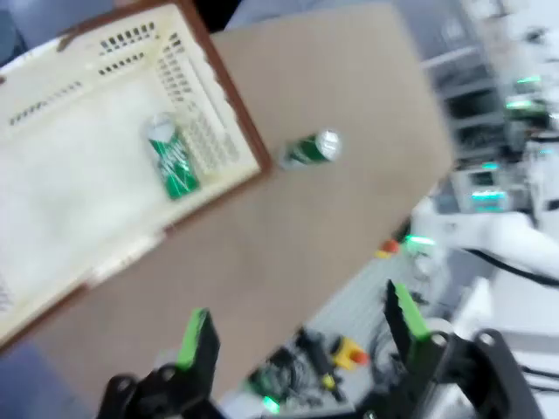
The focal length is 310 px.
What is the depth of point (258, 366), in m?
0.577
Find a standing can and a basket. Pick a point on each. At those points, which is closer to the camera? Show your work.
Standing can: at (311, 149), depth ≈ 51.6 cm
Basket: at (228, 94), depth ≈ 33.3 cm
Compare the depths: 33.3 < 51.6
Closer: basket
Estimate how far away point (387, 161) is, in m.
0.787
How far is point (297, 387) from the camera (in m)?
0.765
